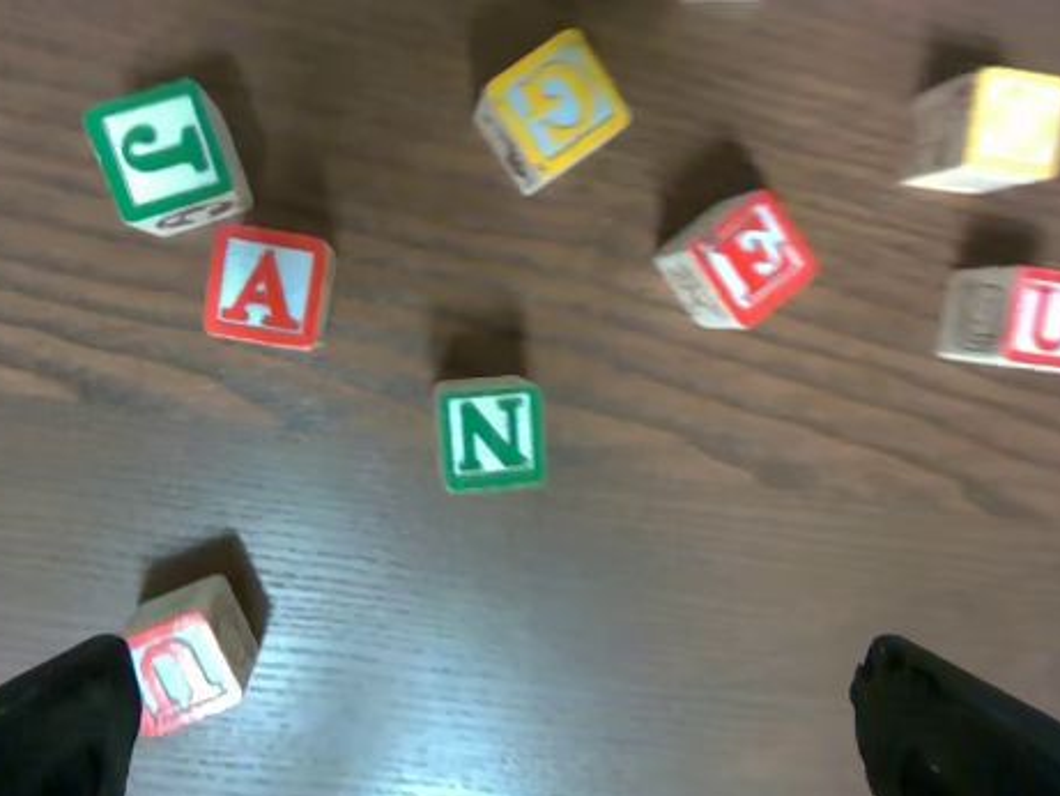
Before I do anything, I need to know how wide the blue letter at 552,109 is. No need to be exact. -> About 4 cm.
what's the real distance the blue letter at 552,109 to the U-like letter at 191,663
No need to be exact. -> About 18 cm.
